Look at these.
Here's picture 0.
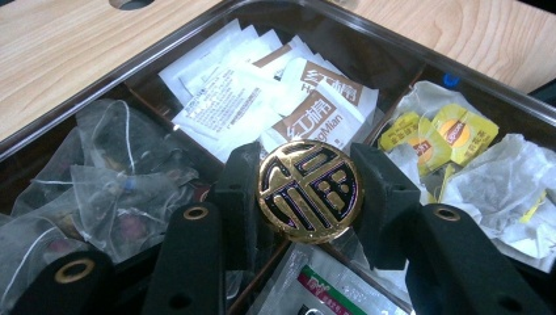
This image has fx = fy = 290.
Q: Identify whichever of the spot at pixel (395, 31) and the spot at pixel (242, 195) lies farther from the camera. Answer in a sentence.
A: Looking at the spot at pixel (395, 31) and the spot at pixel (242, 195), the one further back is the spot at pixel (395, 31).
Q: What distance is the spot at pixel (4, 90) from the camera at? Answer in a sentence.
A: Looking through the camera, the spot at pixel (4, 90) is about 0.230 meters away.
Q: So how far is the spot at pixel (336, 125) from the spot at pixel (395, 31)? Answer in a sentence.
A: The distance separating the spot at pixel (336, 125) and the spot at pixel (395, 31) is roughly 0.154 meters.
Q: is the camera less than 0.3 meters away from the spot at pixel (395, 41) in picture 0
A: yes
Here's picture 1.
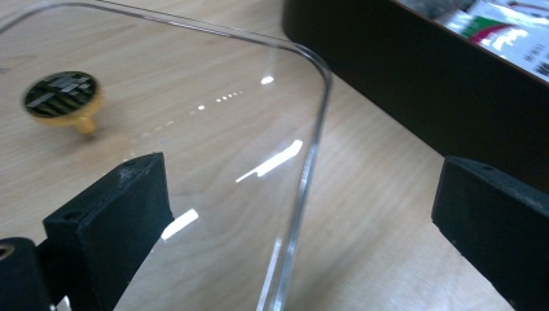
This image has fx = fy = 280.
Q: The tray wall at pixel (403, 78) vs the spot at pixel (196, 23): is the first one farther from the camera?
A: no
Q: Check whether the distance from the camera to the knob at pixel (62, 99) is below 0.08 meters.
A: no
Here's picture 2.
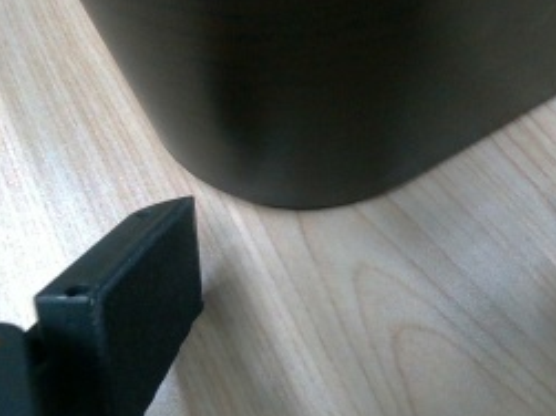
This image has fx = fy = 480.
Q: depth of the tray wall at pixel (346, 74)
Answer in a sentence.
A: The depth of the tray wall at pixel (346, 74) is 0.071 meters.
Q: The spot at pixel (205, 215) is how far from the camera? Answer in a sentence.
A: The scene depth at the spot at pixel (205, 215) is 0.115 meters.
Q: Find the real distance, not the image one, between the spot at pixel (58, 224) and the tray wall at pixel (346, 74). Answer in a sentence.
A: The distance separating the spot at pixel (58, 224) and the tray wall at pixel (346, 74) is roughly 0.080 meters.
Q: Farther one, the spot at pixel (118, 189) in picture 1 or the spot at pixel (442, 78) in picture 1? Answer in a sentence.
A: Comparing the spot at pixel (442, 78) in picture 1 and the spot at pixel (118, 189) in picture 1, the more distant object is the spot at pixel (442, 78) in picture 1.
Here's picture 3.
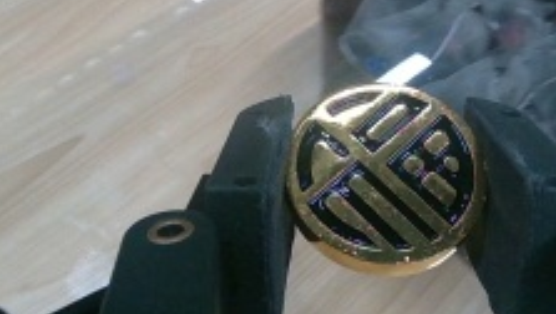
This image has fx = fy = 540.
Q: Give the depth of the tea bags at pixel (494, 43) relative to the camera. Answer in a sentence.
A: In camera coordinates, the tea bags at pixel (494, 43) have a depth of 0.222 meters.
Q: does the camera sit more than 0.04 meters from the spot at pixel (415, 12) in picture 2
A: yes
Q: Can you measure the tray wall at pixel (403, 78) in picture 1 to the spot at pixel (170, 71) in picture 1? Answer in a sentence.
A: The estimated distance from the spot at pixel (170, 71) in picture 1 to the tray wall at pixel (403, 78) in picture 1 is 0.153 meters.
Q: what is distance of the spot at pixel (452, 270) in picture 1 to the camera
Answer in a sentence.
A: The distance from the camera to the spot at pixel (452, 270) in picture 1 is 0.132 meters.
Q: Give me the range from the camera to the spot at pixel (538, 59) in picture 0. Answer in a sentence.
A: The scene depth at the spot at pixel (538, 59) in picture 0 is 0.250 meters.
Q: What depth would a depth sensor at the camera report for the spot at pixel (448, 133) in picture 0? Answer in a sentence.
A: The spot at pixel (448, 133) in picture 0 appears at a camera distance of 0.155 meters.
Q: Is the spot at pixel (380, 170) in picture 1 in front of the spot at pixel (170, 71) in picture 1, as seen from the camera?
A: yes
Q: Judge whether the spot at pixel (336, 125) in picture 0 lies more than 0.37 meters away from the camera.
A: no
